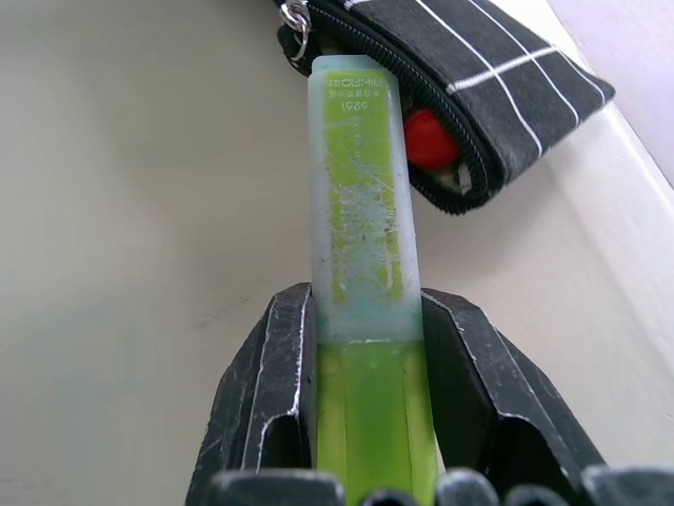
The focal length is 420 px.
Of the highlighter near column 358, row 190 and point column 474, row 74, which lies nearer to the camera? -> The highlighter near column 358, row 190 is the nearer one.
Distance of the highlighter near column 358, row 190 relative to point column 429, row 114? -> Roughly 3.7 cm in a straight line.
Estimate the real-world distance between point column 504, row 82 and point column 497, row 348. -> About 10.1 cm.
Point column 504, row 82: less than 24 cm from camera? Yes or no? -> Yes.
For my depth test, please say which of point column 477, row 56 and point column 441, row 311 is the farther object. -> Point column 477, row 56 is farther.
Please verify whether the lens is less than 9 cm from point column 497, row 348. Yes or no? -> Yes.
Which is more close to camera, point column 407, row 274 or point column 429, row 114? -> Point column 407, row 274, it seems.
